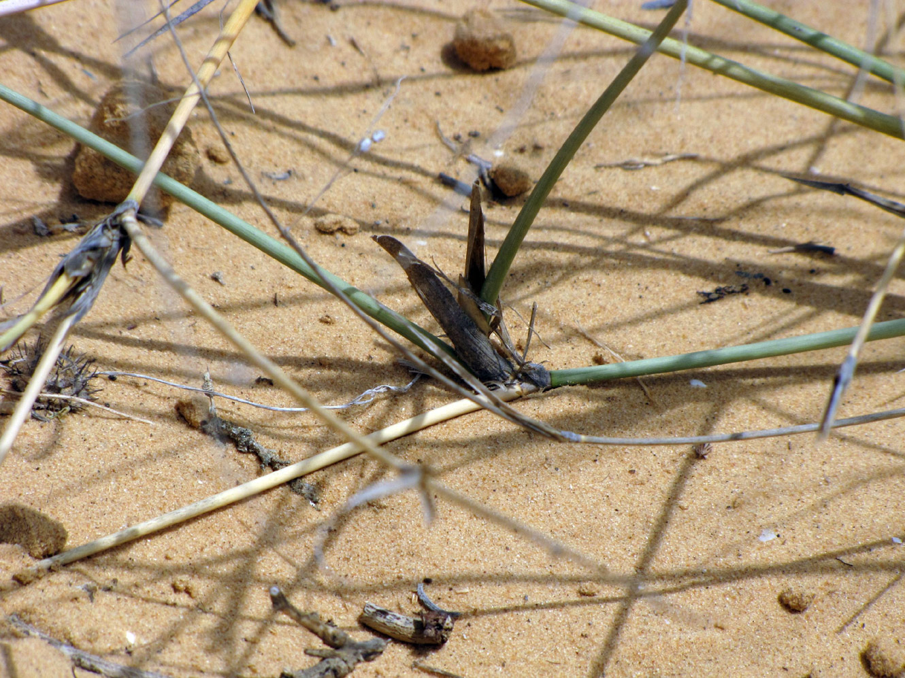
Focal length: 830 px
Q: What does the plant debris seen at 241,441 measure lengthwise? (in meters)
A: 0.030 m
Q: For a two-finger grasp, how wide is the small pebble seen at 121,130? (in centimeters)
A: 2.7 cm
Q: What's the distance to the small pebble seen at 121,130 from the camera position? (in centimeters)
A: 17.8 cm
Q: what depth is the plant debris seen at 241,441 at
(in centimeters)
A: 14.6 cm
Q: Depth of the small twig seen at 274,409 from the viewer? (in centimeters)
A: 14.5 cm
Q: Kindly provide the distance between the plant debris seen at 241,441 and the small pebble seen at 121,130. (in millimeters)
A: 78 mm
